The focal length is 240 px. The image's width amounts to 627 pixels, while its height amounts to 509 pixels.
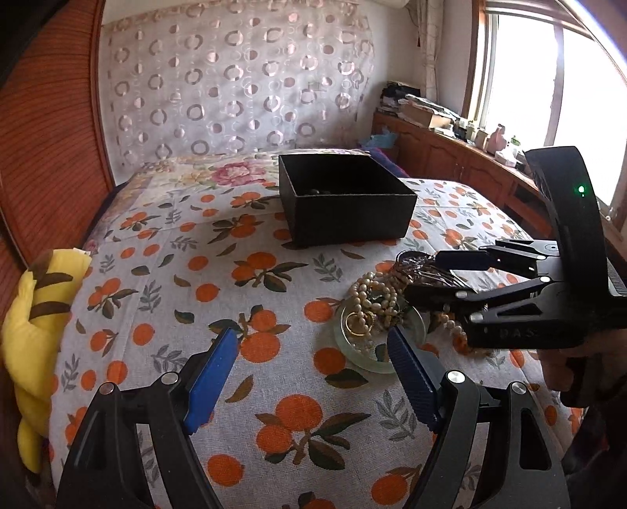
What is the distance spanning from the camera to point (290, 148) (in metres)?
2.010

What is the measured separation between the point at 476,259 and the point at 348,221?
0.127 metres

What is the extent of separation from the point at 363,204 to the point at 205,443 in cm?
22.8

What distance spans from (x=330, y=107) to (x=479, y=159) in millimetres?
1341

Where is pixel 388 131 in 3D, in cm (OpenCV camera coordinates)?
(67.6, -120.5, 183.7)

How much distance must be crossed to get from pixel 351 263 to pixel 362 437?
15.4cm

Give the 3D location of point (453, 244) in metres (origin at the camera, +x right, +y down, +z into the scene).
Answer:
(0.177, -0.027, 0.267)

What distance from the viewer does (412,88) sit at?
1600 mm

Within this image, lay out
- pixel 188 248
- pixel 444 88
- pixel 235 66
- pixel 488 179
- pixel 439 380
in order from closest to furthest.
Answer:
pixel 439 380
pixel 188 248
pixel 488 179
pixel 235 66
pixel 444 88

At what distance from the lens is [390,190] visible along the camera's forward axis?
27.1 cm

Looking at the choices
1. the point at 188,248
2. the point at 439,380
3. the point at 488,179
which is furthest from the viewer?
the point at 488,179

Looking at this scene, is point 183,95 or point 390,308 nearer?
point 390,308

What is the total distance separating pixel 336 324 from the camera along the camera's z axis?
17.3 cm

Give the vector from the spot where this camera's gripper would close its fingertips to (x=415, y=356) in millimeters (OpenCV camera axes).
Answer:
(41, 1, -45)

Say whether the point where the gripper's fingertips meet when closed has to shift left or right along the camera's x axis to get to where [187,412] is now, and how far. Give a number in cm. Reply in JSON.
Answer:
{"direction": "left", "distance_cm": 4.0}

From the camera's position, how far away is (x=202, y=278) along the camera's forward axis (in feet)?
0.658

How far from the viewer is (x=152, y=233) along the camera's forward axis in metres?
0.247

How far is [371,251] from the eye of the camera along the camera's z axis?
0.797 feet

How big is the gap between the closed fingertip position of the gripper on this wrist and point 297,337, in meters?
0.041

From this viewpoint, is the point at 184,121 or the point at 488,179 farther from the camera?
the point at 184,121

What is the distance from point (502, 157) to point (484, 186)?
0.766 ft

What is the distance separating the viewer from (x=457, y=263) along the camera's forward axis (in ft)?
0.635

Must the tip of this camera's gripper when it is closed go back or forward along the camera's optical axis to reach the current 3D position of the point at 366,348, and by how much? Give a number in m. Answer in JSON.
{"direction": "forward", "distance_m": 0.031}

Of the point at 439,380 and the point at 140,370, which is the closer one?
the point at 439,380

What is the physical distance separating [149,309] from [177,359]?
0.060 m

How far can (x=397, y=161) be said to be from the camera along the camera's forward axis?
1.839 meters

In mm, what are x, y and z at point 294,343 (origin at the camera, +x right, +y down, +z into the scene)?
(-13, 54, 163)
